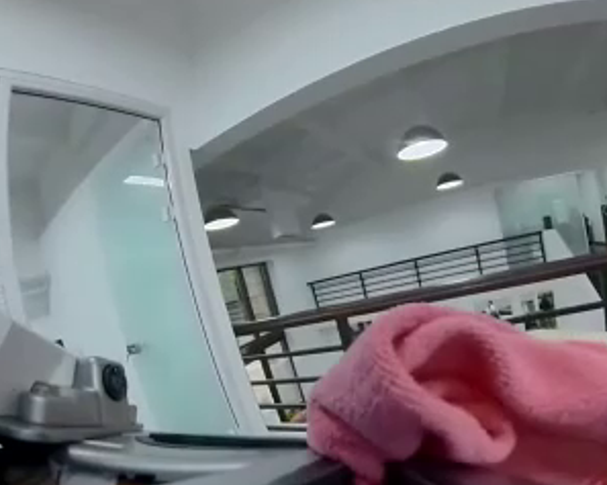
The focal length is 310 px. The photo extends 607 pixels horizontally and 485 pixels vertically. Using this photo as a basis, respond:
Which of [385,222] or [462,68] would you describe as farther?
[385,222]

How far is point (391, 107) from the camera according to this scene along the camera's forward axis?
5.25 meters

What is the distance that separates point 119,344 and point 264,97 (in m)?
2.36

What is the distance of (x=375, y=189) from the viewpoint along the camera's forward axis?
7.47m

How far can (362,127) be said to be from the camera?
569.6 centimetres

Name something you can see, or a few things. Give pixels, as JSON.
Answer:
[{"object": "cloth", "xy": [485, 391]}]

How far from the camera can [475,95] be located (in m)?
4.99

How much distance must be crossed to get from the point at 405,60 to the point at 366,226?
21.336ft

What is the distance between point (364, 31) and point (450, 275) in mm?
6760

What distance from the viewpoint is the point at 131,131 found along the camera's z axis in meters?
2.18

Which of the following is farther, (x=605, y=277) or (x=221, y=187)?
(x=221, y=187)

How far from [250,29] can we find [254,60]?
0.992ft

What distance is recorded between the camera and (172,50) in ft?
7.59

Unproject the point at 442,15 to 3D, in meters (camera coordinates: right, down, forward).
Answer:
(0.676, -1.269, 1.423)

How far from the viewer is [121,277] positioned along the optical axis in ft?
8.11

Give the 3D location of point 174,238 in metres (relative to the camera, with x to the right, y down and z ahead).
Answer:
(-0.870, -0.042, 2.106)

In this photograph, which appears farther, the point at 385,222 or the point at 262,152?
the point at 385,222

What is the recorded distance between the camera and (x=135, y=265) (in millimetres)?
2352
